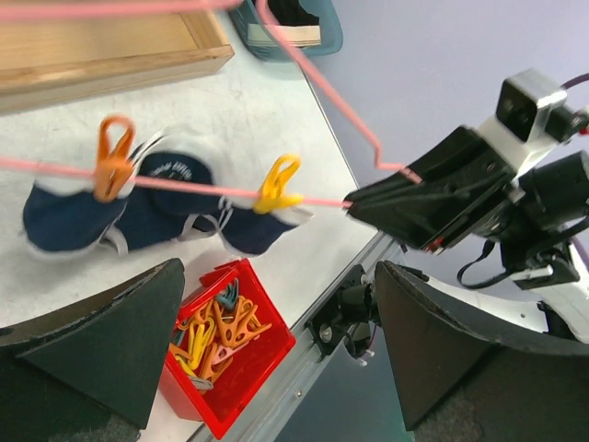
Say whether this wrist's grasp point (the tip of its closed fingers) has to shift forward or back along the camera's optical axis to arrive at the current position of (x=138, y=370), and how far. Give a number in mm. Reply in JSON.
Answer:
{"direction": "back", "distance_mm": 43}

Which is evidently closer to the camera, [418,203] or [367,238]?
[418,203]

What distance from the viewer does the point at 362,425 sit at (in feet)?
1.97

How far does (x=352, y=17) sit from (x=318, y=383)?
696mm

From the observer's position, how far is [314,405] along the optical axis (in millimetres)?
535

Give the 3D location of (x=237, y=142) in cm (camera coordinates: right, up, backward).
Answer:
(-8.6, 13.0, -56.6)

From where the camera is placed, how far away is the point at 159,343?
12.3cm

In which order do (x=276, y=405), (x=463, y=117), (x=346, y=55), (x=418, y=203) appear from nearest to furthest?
1. (x=418, y=203)
2. (x=276, y=405)
3. (x=463, y=117)
4. (x=346, y=55)

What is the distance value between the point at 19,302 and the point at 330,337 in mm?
421

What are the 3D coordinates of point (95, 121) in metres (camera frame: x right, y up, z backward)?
(-0.225, 0.118, -0.408)

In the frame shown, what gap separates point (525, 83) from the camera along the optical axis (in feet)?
0.89

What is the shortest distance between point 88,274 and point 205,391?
0.18 metres

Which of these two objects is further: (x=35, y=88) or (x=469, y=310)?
(x=35, y=88)

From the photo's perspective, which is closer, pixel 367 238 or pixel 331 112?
pixel 367 238

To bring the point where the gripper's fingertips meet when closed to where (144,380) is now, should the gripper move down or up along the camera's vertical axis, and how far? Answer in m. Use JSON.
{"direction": "down", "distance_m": 0.031}

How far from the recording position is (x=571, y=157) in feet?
1.03

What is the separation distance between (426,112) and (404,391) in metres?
0.72

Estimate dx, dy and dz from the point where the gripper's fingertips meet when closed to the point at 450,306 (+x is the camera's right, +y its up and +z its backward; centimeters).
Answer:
(4.6, -0.4, 5.6)

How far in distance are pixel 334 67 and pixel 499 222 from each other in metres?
0.58

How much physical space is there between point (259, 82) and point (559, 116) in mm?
494

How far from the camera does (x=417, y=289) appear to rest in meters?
0.11

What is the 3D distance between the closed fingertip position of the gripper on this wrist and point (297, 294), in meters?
0.43

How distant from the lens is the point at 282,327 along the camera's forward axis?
460mm

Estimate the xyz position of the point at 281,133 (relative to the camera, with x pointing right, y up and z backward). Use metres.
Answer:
(-0.021, 0.166, -0.653)

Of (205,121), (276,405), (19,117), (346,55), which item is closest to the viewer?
(19,117)

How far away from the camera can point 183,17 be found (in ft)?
1.76

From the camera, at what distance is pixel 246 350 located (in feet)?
1.45
